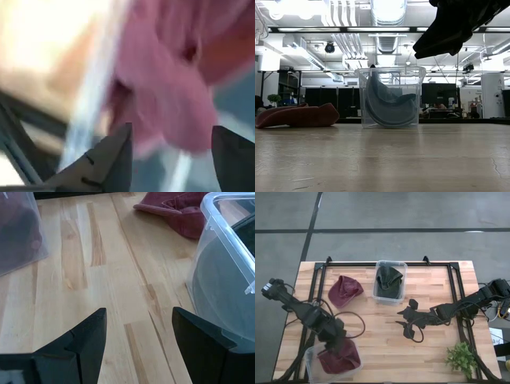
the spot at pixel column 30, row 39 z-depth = 0.276 metres
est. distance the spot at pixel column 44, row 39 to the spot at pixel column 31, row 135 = 0.123 metres
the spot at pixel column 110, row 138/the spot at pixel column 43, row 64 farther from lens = the spot at pixel column 43, row 64
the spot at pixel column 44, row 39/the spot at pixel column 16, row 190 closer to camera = the spot at pixel column 16, row 190
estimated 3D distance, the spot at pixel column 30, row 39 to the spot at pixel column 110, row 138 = 0.221 metres
